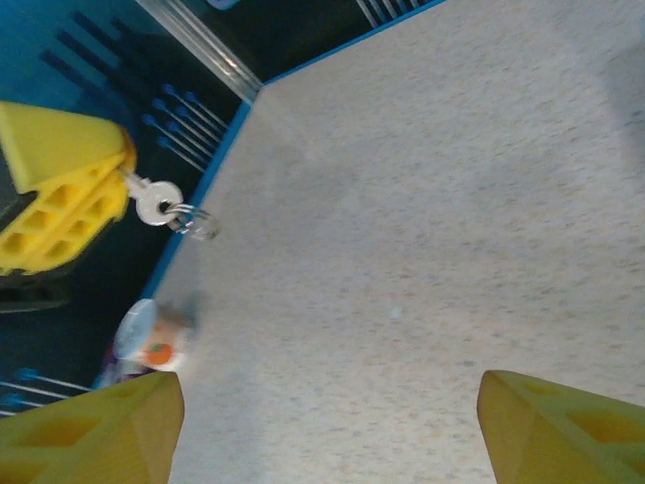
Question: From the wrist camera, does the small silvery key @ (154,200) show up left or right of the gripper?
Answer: Left for the small silvery key @ (154,200).

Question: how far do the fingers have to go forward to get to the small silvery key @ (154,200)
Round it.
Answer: Roughly 7 cm ahead of the tips.

